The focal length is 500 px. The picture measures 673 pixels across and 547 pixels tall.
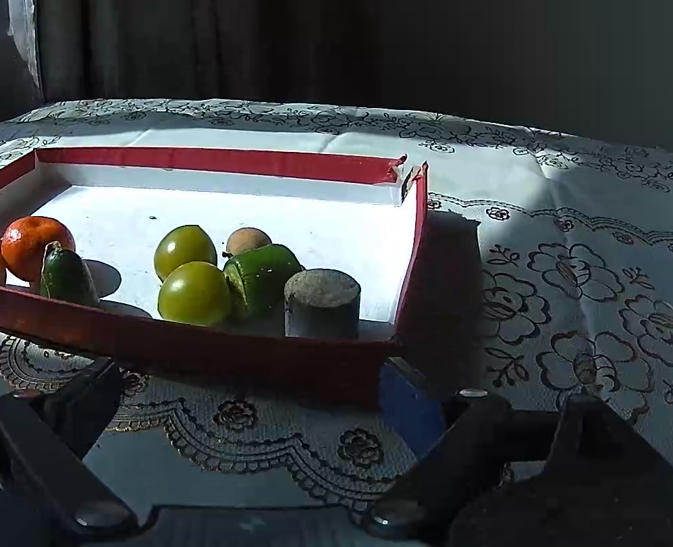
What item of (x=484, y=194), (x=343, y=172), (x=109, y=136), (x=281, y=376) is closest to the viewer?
(x=281, y=376)

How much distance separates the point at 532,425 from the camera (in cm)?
8.6

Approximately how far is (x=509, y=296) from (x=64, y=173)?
1.162 ft

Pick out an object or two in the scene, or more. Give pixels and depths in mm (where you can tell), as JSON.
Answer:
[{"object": "brown fruit", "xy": [248, 240]}, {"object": "small cucumber", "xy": [66, 275], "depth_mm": 220}, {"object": "red tray", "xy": [133, 331], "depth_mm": 197}]

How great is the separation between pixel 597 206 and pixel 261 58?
2.648 feet

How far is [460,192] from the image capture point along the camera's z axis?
1.284ft

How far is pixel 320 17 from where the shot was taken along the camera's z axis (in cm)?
113.7

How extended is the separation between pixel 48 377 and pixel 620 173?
1.705 feet

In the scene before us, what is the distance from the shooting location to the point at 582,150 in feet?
1.671

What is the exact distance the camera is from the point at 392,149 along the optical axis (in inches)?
18.27

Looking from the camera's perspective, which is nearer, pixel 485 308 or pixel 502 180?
pixel 485 308

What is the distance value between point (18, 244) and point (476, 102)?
45.04 inches

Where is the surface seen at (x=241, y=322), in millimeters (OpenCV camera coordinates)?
(-44, 23, 235)

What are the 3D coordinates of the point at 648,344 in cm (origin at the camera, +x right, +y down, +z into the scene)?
(17.3, 4.0, 23.8)

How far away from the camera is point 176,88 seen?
851 mm

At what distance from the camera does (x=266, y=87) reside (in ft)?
3.412

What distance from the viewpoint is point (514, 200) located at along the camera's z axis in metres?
0.382

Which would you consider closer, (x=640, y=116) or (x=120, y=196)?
(x=120, y=196)
